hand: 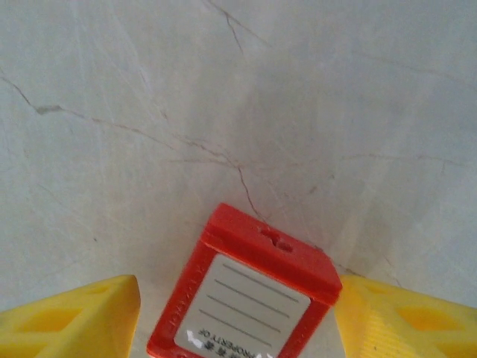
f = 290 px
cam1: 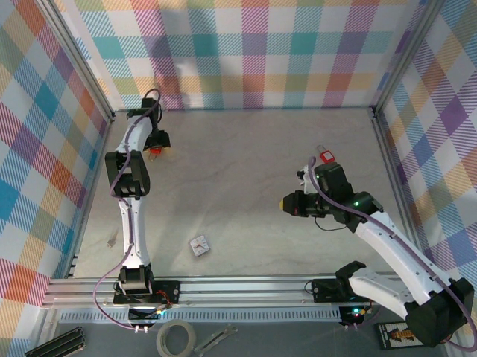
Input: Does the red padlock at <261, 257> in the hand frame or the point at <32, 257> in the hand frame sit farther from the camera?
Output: the point at <32, 257> in the hand frame
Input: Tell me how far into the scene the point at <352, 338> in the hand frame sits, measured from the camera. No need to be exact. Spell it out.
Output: eight centimetres
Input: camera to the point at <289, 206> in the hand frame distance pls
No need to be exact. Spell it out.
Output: nine centimetres
